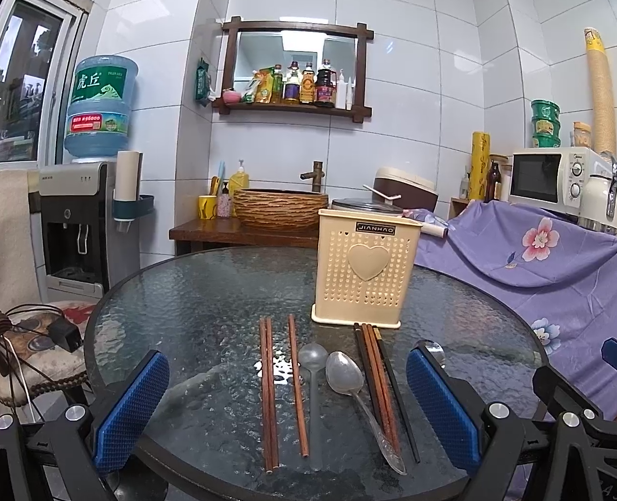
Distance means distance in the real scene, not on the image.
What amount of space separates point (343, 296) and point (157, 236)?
943 mm

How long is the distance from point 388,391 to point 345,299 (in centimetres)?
16.4

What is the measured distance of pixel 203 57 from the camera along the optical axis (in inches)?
42.34

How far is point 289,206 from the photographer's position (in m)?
1.047

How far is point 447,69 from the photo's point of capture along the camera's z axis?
4.299 ft

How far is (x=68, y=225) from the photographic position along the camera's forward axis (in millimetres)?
786

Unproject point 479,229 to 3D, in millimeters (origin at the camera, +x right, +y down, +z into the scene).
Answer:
(722, -96, 1099)

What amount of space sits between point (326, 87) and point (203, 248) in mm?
911

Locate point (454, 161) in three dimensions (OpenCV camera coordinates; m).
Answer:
(0.804, -0.492, 1.437)

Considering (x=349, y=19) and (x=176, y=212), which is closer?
(x=176, y=212)

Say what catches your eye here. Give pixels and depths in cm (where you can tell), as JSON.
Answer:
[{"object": "metal spoon", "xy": [344, 373], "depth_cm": 28.0}, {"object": "round glass table", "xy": [192, 306]}, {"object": "cream perforated utensil holder", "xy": [365, 271], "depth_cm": 39.8}, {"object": "clear plastic spoon", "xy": [313, 374]}]

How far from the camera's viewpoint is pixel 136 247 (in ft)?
3.461

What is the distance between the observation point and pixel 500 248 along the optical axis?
36.69 inches

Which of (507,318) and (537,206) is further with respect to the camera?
(537,206)

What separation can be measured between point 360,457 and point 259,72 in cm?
150.5

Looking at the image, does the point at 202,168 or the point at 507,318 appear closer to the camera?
the point at 507,318

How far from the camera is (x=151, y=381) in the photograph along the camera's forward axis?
88mm

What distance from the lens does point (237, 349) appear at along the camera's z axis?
33.4 centimetres
